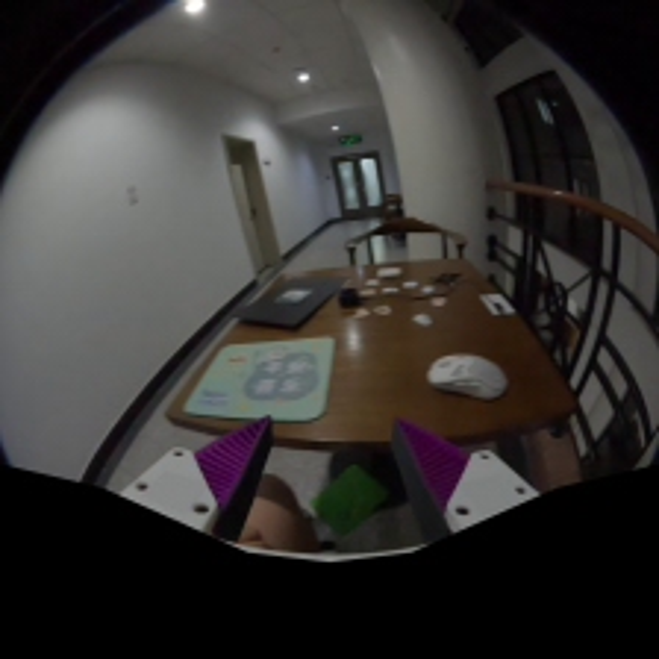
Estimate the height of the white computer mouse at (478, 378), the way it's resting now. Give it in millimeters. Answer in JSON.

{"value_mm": 39}

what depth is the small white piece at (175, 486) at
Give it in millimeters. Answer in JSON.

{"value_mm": 68}

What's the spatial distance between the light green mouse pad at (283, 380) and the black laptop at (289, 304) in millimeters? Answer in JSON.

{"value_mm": 304}

